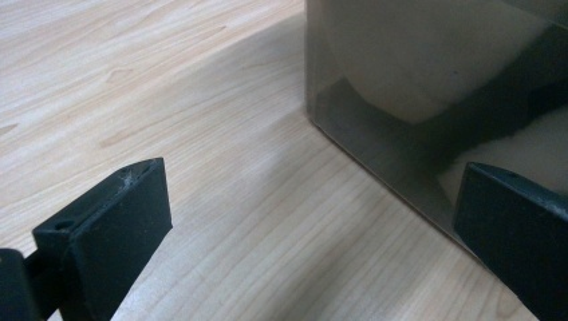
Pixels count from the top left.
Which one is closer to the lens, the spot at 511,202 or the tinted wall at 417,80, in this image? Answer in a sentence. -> That's the spot at 511,202.
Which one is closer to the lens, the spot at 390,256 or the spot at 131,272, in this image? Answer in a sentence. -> That's the spot at 131,272.
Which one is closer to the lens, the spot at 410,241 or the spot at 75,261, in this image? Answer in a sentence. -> That's the spot at 75,261.
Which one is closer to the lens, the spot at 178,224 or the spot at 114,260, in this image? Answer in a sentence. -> That's the spot at 114,260.
